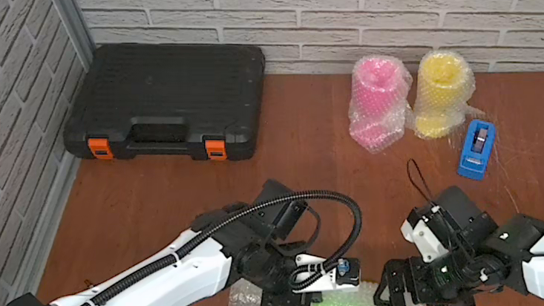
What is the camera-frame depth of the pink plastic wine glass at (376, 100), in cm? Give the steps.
Edge pixels: (372, 144), (381, 57)
Actual size ≈ 17.7 cm
Apparent size = sqrt((381 - 372)^2 + (144 - 57)^2) = 87 px
Focal length ≈ 540 px
Distance from the camera = focal length * actual size / apparent size = 540 * 17.7 / 87 = 109.9 cm
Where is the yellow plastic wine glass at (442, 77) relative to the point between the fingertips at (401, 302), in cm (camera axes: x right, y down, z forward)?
11.2, -36.7, 23.4
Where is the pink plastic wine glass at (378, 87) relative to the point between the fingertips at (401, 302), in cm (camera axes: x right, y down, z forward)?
-2.1, -34.2, 15.6
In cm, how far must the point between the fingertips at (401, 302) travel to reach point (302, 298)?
18.4
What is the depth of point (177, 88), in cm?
110.4
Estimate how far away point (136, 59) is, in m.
1.17
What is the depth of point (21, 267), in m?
0.98
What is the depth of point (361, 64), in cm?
101.5
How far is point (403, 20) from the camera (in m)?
1.16
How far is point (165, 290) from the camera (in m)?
0.52
